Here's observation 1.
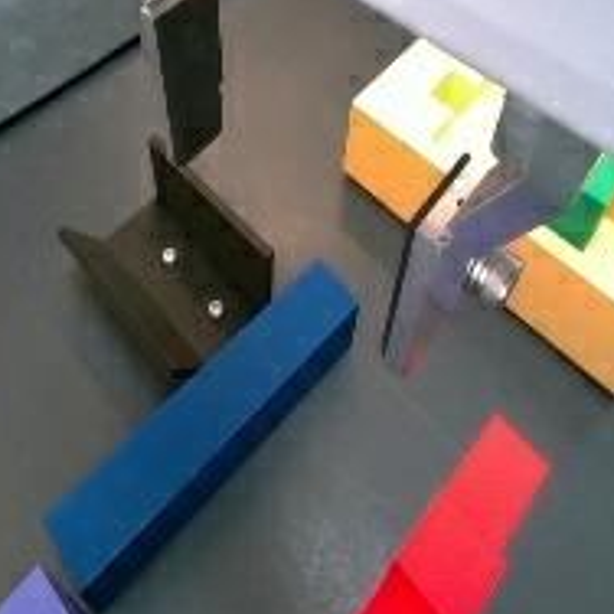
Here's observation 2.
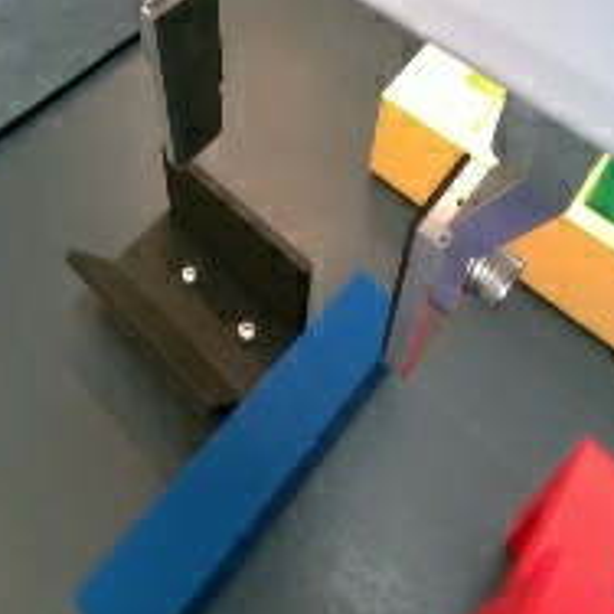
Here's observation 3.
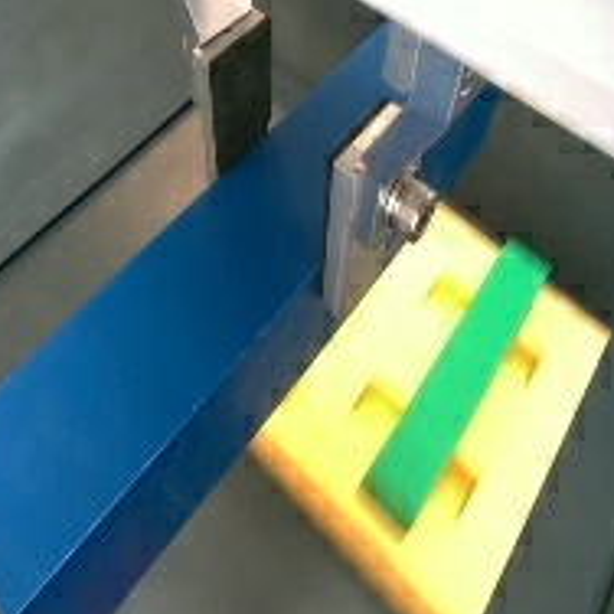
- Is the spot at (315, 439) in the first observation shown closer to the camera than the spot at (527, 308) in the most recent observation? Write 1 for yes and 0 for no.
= 1
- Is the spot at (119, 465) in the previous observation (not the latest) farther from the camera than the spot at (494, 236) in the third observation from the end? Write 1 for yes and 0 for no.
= 1
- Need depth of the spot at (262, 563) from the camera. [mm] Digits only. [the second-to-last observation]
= 256
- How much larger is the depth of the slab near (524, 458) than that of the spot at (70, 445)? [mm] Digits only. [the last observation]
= 277
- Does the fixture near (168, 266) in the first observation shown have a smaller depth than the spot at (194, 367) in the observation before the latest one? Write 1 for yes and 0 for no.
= 0
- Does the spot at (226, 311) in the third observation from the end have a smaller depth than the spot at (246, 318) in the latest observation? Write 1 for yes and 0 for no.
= 0
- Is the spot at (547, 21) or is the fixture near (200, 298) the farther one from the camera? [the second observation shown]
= fixture near (200, 298)
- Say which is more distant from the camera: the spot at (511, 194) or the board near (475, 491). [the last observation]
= spot at (511, 194)
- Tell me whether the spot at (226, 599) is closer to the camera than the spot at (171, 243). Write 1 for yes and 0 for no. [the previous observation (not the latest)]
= 1
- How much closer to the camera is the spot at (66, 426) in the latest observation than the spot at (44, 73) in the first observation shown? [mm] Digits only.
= 332
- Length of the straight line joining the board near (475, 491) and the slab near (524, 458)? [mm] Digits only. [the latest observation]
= 43
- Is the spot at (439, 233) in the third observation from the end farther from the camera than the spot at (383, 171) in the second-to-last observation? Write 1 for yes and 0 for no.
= 0
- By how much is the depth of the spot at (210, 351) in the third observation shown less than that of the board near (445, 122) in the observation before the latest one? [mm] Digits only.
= 226
